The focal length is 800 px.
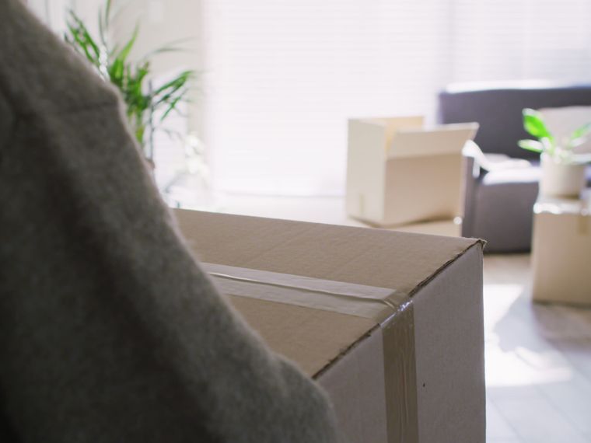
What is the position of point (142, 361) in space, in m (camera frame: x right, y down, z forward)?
(-0.07, 0.07, 0.37)

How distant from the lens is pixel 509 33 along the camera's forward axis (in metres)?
4.81

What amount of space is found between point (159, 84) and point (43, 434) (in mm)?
4428

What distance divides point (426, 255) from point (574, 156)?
9.00 feet

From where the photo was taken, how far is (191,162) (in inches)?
173

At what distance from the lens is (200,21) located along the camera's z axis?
4632 mm

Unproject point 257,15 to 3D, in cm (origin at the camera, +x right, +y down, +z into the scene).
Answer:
(-23, -122, 472)

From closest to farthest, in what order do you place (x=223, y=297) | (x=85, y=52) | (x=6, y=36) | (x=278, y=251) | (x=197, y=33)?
(x=6, y=36), (x=223, y=297), (x=278, y=251), (x=85, y=52), (x=197, y=33)

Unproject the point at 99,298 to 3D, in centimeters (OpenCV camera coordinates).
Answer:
(-9, 4, 36)

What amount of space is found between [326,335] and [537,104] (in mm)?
4136

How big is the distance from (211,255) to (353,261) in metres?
0.15

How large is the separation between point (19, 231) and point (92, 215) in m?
0.03

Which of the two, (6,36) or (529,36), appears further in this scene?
(529,36)

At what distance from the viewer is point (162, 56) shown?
4.64 metres

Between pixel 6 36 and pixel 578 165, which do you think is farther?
pixel 578 165

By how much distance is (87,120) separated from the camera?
37 cm

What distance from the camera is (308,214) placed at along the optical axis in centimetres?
471

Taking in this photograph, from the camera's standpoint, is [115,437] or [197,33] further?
[197,33]

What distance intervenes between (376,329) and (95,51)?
239 cm

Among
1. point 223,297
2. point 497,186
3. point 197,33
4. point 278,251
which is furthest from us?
point 197,33

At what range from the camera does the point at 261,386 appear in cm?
42

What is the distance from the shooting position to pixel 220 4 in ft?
15.4

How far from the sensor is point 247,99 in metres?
4.82
